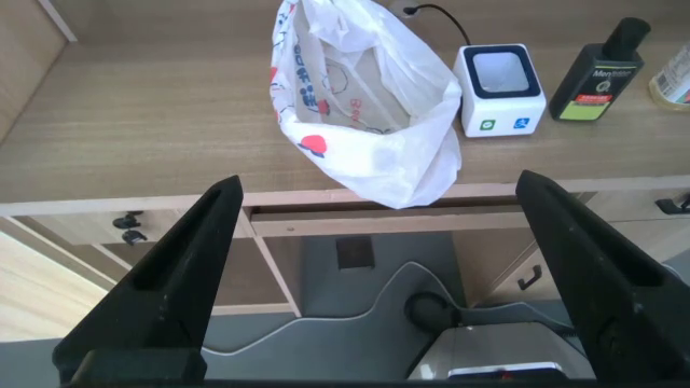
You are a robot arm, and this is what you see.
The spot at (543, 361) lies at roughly 77 cm from the camera.
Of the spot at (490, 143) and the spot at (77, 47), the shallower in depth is the spot at (490, 143).
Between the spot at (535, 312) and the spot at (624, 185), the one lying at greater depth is the spot at (535, 312).
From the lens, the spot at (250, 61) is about 57 cm away.
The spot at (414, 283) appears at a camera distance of 110 cm.
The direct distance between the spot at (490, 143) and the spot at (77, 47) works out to 68 cm.
